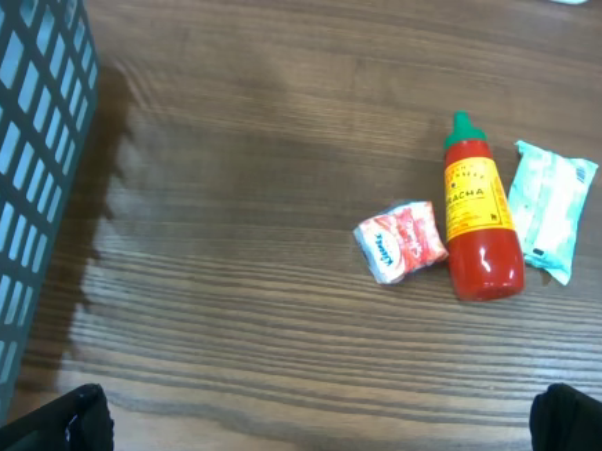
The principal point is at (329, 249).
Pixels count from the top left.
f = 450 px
1. Taking the point where the gripper's fingers meet when closed as the origin, give the x, y, z location of the package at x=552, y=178 in inches along the camera axes, x right, y down, z forward.
(8.3, -3.9, 12.6)
2. Give three numbers, x, y, z, in inches: the position of the bottle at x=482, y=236 relative to the camera, with axes x right, y down, z forward.
(5.0, -0.4, 14.3)
